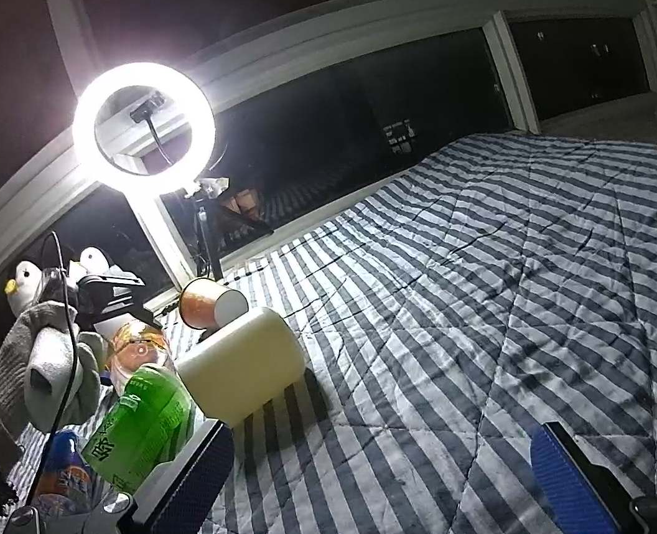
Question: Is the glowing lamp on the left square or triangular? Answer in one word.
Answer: Round.

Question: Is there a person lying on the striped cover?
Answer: No, nobody is lying on it.

Question: camera to point [392, 271] longer than camera to the bedspread near [535, 320]?
Answer: yes

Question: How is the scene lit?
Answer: Dim, with one bright, overexposed lamp

Question: How far would I have to move to get from point [134, 108] to point [265, 224] in a straight line?
Answer: approximately 39.3 cm

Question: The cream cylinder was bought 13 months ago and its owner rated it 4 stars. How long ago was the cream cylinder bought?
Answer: The cream cylinder was bought 13 months ago.

Question: Which of the green bottle near [142, 426] and point [219, 222] is the camera farther from?
Answer: point [219, 222]

Question: what is distance of the cream cylinder cup near [242, 370] to the camera
Answer: approximately 29.3 cm

